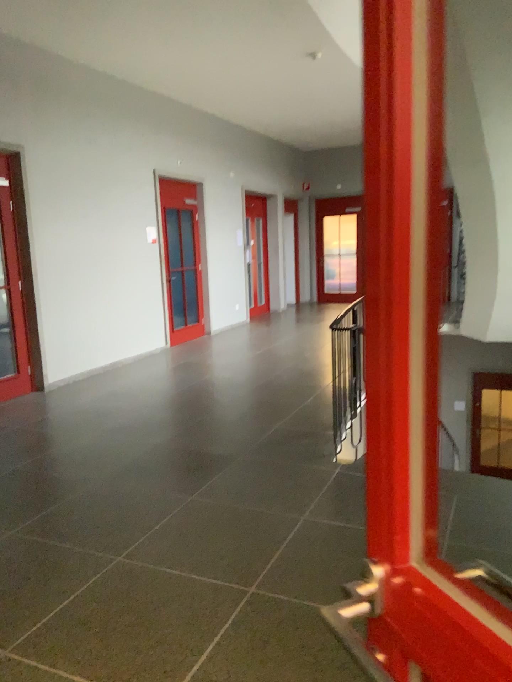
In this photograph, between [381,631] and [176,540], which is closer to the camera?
[381,631]

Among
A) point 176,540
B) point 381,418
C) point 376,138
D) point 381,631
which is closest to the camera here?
point 376,138

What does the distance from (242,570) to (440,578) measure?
2.10 metres

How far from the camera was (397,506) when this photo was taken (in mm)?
590

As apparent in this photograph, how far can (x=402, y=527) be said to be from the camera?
0.60 m

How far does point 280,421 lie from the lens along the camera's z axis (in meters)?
4.67

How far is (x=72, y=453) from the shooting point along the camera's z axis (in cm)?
404

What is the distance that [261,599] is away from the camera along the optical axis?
2.32 m

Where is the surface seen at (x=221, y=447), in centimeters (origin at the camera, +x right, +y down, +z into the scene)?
(-24, 83, 409)

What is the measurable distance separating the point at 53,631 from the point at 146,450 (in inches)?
75.6

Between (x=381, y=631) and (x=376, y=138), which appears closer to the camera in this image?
(x=376, y=138)

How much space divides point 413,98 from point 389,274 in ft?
0.56

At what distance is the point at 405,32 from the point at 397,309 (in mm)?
259

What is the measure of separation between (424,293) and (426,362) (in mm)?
76

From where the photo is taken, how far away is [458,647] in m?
0.53

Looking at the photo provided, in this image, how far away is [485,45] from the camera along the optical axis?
152 inches

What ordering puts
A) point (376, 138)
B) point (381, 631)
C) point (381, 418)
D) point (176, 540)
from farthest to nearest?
point (176, 540)
point (381, 631)
point (381, 418)
point (376, 138)

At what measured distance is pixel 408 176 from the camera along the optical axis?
0.55 metres

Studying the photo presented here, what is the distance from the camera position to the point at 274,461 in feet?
12.5

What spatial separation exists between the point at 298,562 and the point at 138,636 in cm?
79

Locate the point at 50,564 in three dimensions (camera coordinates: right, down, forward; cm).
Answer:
(-95, 108, 263)

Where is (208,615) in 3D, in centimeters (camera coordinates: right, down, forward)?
(-19, 112, 224)

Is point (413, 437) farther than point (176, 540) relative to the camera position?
No
